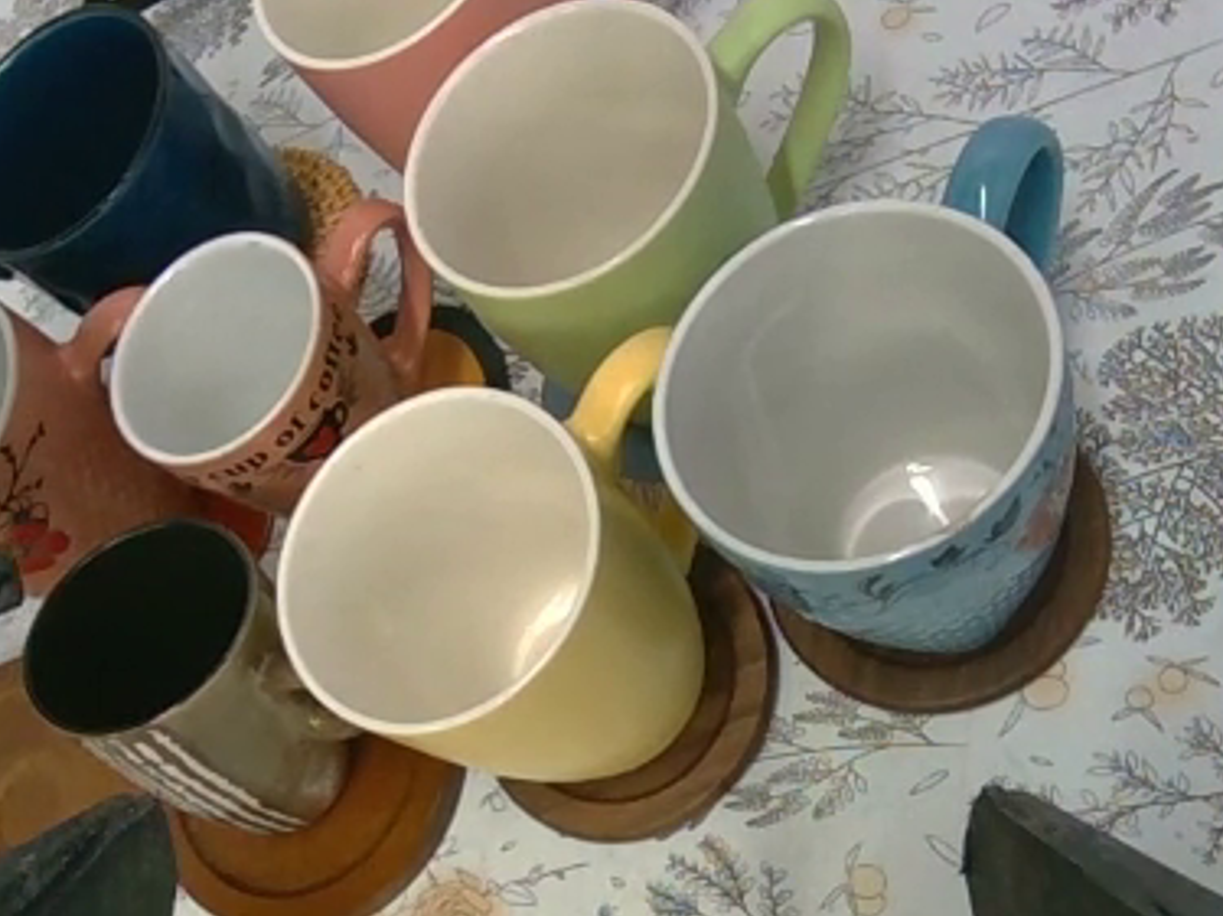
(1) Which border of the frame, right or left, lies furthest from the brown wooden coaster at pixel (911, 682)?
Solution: left
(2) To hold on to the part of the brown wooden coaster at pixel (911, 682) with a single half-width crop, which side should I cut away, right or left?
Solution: left
